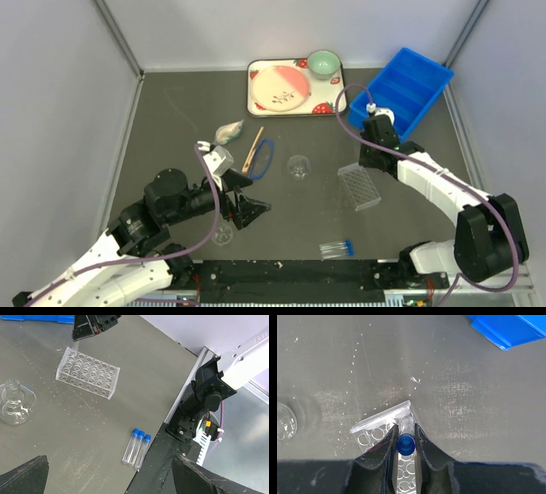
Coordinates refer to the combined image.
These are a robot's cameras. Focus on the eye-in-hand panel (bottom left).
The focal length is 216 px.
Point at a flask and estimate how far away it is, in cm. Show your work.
Position in the image: (12, 402)
Endpoints: (1, 417), (24, 385)
Apparent span = sqrt((24 - 1)**2 + (417 - 385)**2) = 39 px
True span ~ 6.9 cm
Depth = focal length * true span / apparent span = 216 * 6.9 / 39 = 38.2 cm
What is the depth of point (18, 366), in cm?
46.9
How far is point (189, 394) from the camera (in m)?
0.594
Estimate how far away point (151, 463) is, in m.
0.467
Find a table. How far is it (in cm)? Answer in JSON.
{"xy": [82, 421], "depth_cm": 46.0}
